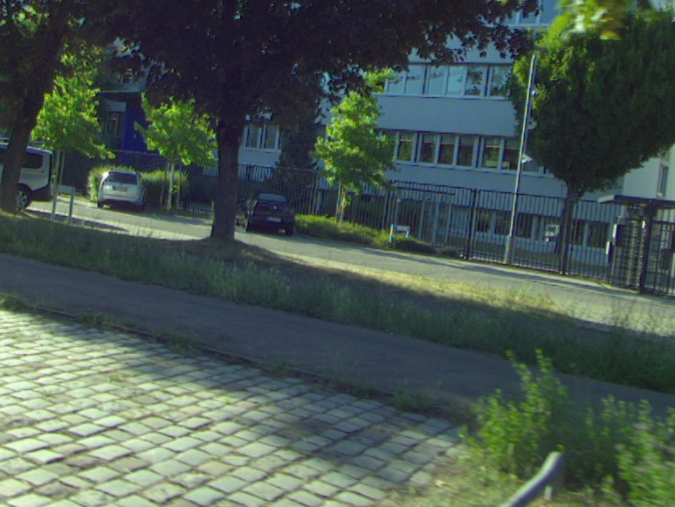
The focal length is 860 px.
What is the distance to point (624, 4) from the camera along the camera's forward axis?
141 inches

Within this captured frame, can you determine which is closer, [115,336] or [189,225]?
[115,336]

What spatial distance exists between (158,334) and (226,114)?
8.47 meters

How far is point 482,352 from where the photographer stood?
8.99 m

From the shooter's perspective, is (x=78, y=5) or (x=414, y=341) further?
(x=78, y=5)

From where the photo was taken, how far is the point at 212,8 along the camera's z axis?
14.7m

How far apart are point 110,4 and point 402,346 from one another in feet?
30.6

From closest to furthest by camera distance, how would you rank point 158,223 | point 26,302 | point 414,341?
1. point 26,302
2. point 414,341
3. point 158,223

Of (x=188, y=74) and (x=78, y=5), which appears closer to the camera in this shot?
(x=188, y=74)

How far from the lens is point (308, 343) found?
8.13 m

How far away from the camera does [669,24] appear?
3481 mm

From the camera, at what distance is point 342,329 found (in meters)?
9.22

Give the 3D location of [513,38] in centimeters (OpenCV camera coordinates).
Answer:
(288, -346, 1492)

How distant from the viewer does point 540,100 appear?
3740cm

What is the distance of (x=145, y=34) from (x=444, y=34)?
5.18m

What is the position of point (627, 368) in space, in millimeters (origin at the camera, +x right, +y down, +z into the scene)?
(2700, 1034, 8923)

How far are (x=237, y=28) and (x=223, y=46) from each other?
0.86 meters

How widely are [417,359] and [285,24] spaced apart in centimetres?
981

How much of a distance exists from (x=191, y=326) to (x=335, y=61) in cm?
990

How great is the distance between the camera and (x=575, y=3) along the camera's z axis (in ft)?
11.6

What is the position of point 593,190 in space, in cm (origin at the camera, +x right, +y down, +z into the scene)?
(1079, -270, 3963)

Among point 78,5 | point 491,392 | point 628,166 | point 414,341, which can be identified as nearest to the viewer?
point 491,392

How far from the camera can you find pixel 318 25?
1384 centimetres
